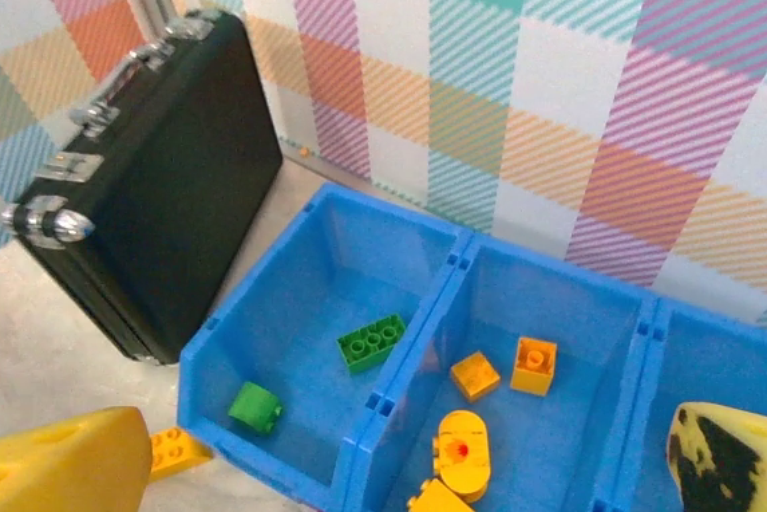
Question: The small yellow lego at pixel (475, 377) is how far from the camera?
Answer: I'd estimate 18.1 inches.

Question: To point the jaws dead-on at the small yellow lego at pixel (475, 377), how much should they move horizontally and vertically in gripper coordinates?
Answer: Go 2.5 inches right and 9.6 inches down.

